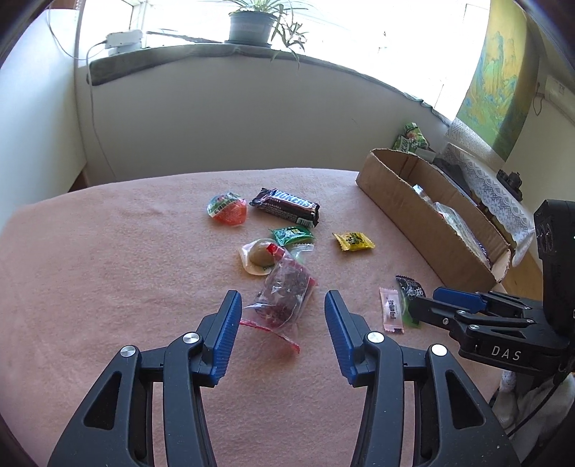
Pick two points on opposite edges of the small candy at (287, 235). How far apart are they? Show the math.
True size ≈ 3.8 cm
Edge pixels: (274, 238), (310, 232)
Size in the image = √((310 - 274)² + (238 - 232)²) = 36 px
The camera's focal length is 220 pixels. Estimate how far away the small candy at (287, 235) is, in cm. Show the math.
Distance = focal length × true size / size in the image = 220 × 3.8 / 36 = 23.2 cm
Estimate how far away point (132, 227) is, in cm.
19.0
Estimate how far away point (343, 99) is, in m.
0.615
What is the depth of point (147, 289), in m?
0.154
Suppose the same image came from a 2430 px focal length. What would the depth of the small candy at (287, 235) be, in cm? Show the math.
Distance = focal length × true size / size in the image = 2430 × 3.8 / 36 = 256.5 cm
